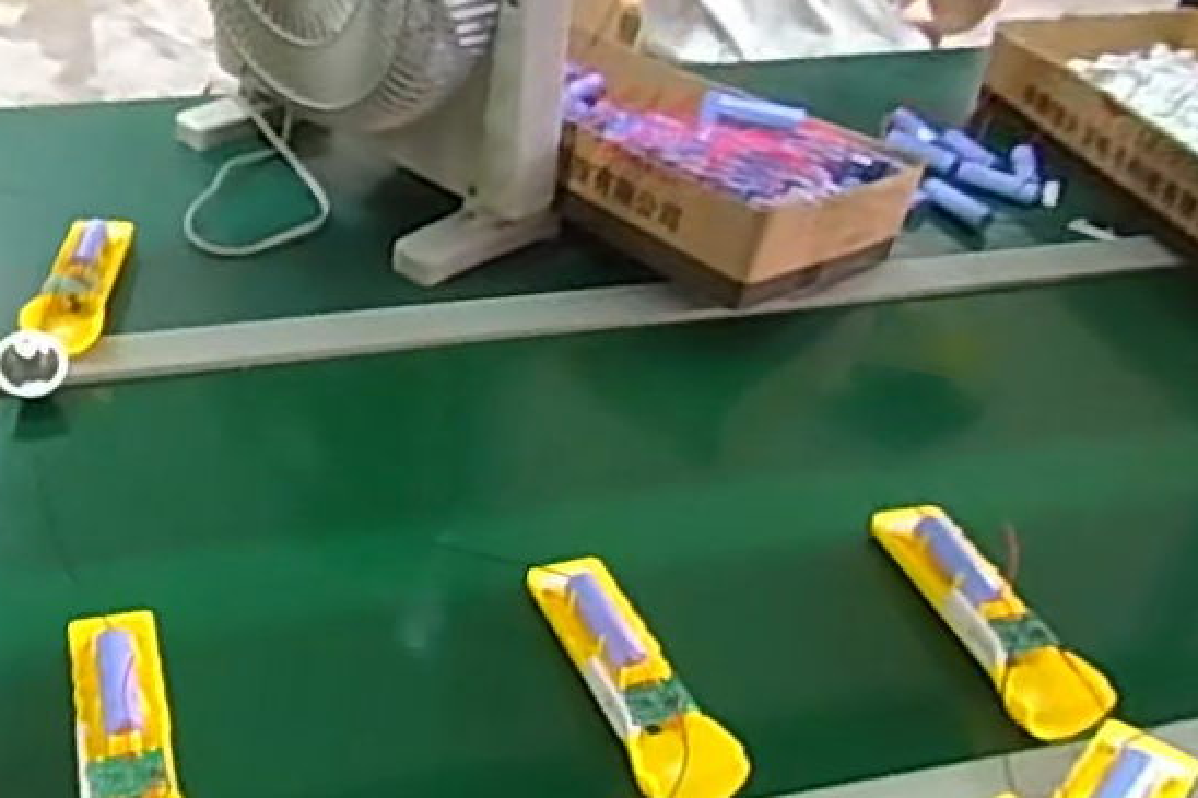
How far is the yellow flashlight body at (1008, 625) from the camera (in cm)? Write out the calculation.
Edges: (875, 513), (1092, 732)
Physical size ~ 16.9 cm
Apparent size = sqrt((1092 - 875)**2 + (732 - 513)**2) = 308 px
Focal length ~ 1310 px
Depth = focal length * physical size / apparent size = 1310 * 16.9 / 308 = 71.9 cm
